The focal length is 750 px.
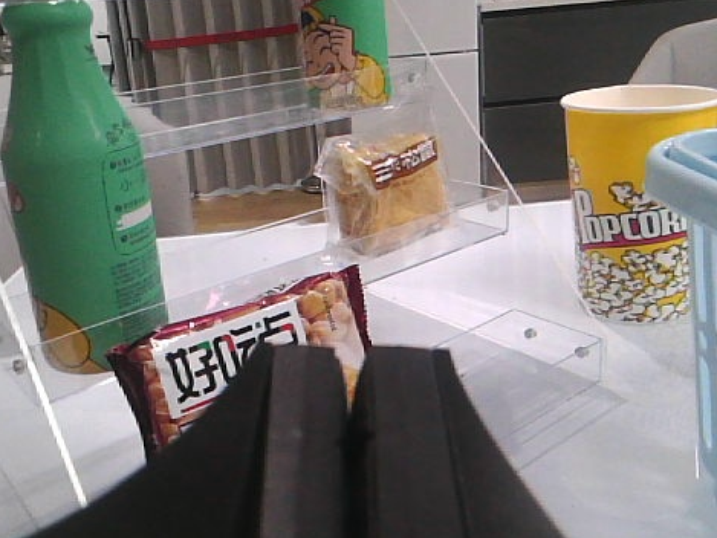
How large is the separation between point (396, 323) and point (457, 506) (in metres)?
0.573

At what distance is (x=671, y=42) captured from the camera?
1.809m

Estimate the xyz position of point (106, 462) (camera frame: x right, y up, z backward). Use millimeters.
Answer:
(-162, -123, -489)

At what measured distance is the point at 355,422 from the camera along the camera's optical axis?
100 millimetres

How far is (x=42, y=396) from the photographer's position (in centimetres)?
33.9

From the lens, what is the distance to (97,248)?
1.184 feet

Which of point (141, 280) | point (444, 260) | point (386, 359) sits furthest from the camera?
point (444, 260)

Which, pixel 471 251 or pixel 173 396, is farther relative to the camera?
pixel 471 251

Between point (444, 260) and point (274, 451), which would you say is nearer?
point (274, 451)

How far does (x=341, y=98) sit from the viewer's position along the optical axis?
1.762 feet

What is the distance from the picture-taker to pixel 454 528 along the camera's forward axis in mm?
76

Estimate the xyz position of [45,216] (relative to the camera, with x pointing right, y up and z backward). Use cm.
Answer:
(-14.7, 2.5, -35.3)

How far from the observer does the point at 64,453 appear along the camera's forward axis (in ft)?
1.111

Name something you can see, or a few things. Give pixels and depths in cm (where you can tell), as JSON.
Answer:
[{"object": "maroon-edged cracker bag", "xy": [246, 346]}, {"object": "bread", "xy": [390, 188], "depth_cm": 48.4}, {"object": "yellow popcorn cup", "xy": [641, 202]}]

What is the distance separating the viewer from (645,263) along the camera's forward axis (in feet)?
1.924

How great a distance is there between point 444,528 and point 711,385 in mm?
356

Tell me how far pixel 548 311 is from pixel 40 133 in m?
0.448

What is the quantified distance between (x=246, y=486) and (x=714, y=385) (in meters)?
0.361
